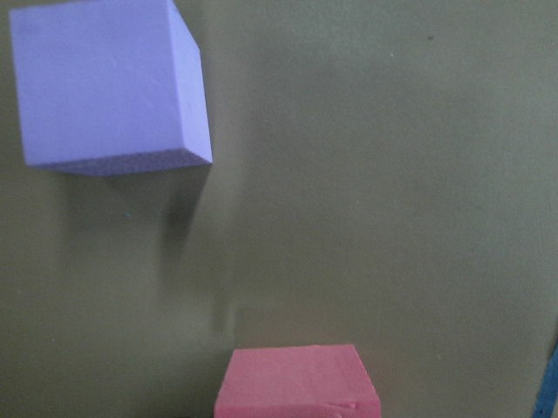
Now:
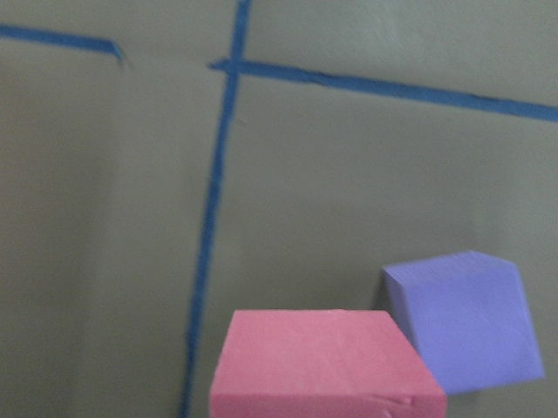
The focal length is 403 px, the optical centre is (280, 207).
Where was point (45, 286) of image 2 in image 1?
out of view
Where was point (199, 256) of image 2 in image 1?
out of view
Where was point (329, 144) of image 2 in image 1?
out of view
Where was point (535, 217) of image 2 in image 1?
[285, 18]
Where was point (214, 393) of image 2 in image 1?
moved
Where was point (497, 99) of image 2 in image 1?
out of view
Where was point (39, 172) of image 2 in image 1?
out of view
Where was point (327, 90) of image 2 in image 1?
out of view
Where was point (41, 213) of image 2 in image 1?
out of view
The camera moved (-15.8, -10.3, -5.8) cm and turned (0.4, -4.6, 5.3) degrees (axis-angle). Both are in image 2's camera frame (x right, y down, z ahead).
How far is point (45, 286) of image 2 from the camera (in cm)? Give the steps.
In image 1: out of view, so can't triangulate
Depth ≈ 29.6 cm
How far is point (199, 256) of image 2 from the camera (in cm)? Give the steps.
In image 1: out of view, so can't triangulate
Depth ≈ 28.5 cm
